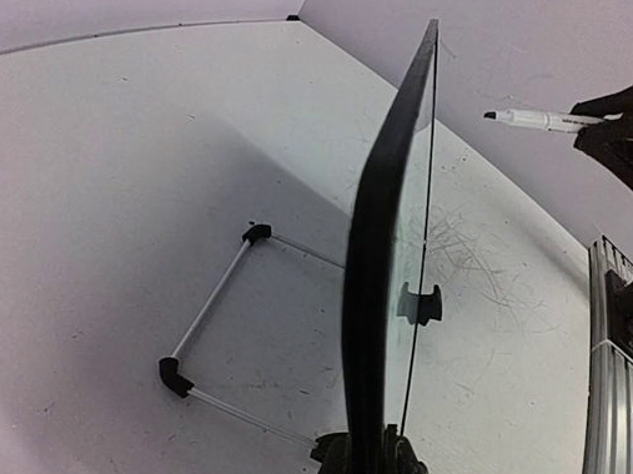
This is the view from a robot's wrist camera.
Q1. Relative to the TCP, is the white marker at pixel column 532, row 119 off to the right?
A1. Yes

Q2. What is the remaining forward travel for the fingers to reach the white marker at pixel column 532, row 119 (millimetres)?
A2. 143 millimetres

